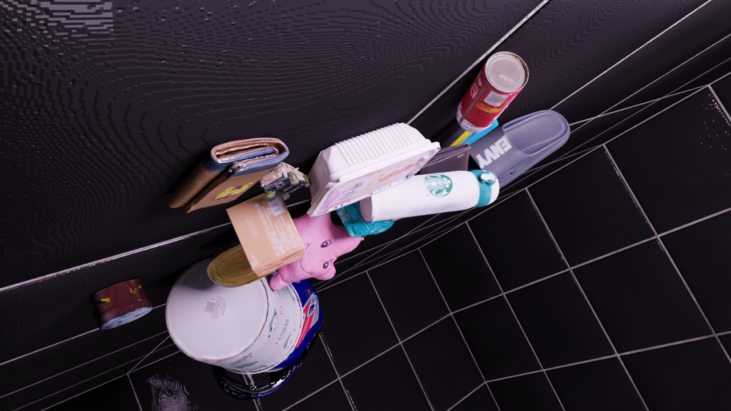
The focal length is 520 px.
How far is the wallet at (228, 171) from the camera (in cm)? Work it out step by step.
Opposite edges: (186, 212), (278, 139)
Physical size across the view ≈ 12.3 cm
Size in the image = √((278 - 186)² + (212 - 139)²) = 117 px
Distance from the camera = focal length × physical size / size in the image = 520 × 12.3 / 117 = 54.7 cm
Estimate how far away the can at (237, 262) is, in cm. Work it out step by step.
Opposite edges: (223, 246), (249, 283)
Physical size across the view ≈ 7.3 cm
Size in the image = √((249 - 223)² + (283 - 246)²) = 45 px
Distance from the camera = focal length × physical size / size in the image = 520 × 7.3 / 45 = 84.4 cm
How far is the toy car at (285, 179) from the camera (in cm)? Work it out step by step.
Opposite edges: (267, 198), (307, 175)
Physical size across the view ≈ 5.6 cm
Size in the image = √((307 - 267)² + (198 - 175)²) = 46 px
Distance from the camera = focal length × physical size / size in the image = 520 × 5.6 / 46 = 63.3 cm
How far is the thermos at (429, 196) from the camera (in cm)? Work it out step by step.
Opposite edges: (359, 204), (499, 184)
Physical size across the view ≈ 22.7 cm
Size in the image = √((499 - 359)² + (204 - 184)²) = 141 px
Distance from the camera = focal length × physical size / size in the image = 520 × 22.7 / 141 = 83.7 cm
